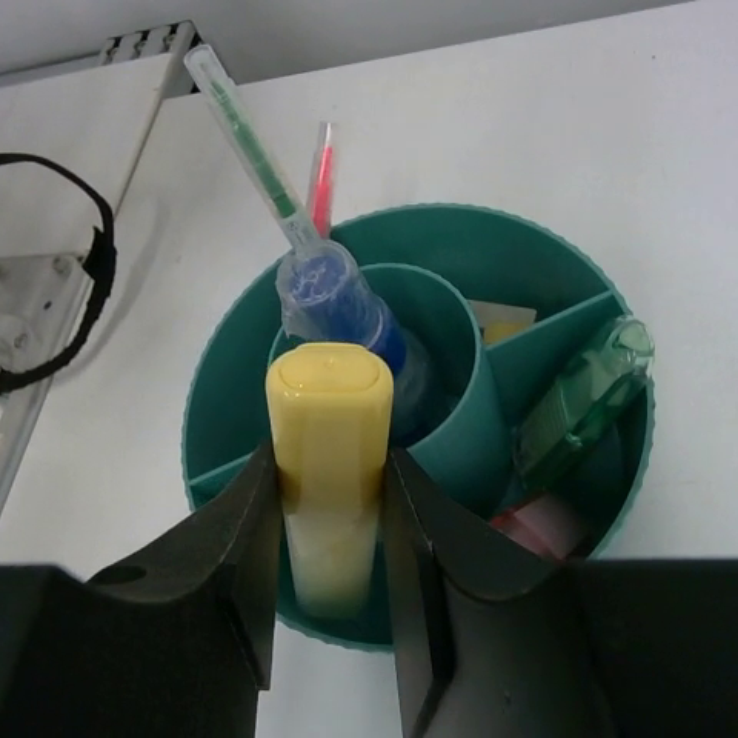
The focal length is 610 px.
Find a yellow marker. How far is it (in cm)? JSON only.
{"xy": [329, 391], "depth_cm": 11.1}
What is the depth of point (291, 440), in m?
0.120
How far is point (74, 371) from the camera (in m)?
0.374
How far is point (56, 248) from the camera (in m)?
0.424
